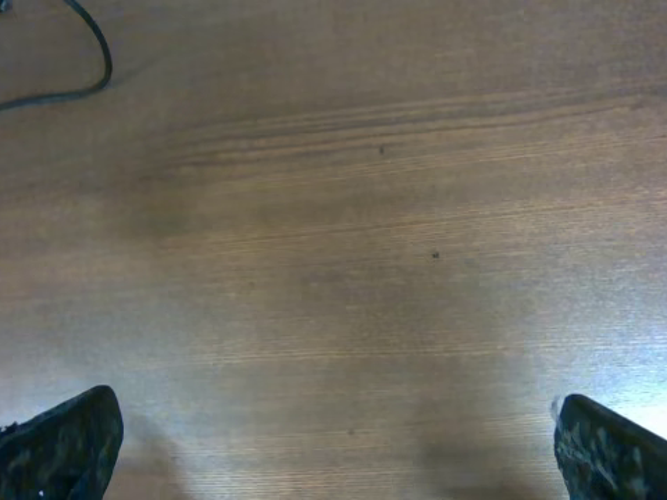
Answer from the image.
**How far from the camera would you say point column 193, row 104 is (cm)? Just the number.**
41.8

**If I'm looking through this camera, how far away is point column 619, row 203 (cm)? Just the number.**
34.1

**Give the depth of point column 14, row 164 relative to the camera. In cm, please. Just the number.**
44.9

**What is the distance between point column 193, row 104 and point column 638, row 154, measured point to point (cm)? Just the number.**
37.8

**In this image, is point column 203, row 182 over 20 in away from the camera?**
no

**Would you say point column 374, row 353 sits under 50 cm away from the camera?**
yes

